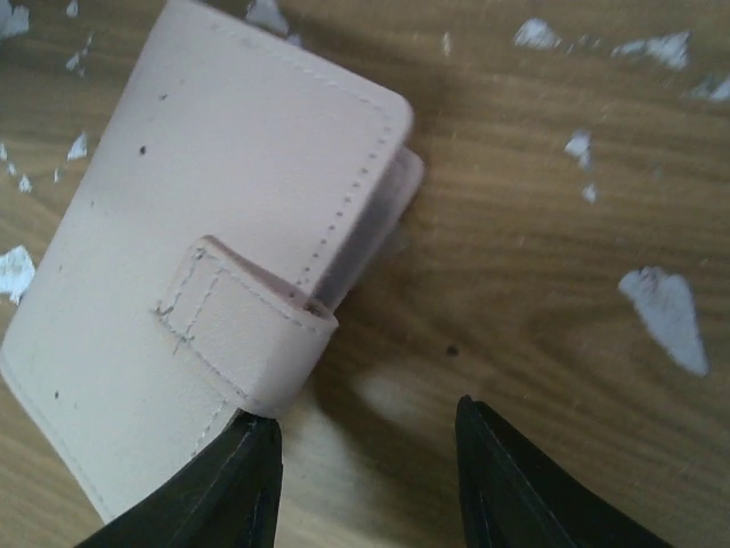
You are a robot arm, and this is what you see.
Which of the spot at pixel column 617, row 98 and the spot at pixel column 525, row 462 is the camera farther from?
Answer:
the spot at pixel column 617, row 98
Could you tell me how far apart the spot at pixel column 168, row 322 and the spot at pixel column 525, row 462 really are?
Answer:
around 7.1 centimeters
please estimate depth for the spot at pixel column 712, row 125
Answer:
around 8.4 centimeters
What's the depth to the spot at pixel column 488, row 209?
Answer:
around 9.7 centimeters
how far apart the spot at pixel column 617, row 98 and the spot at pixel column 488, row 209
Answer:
around 3.3 centimeters
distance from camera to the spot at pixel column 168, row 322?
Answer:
around 9.0 centimeters
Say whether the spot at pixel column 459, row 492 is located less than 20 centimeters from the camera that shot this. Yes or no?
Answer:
yes
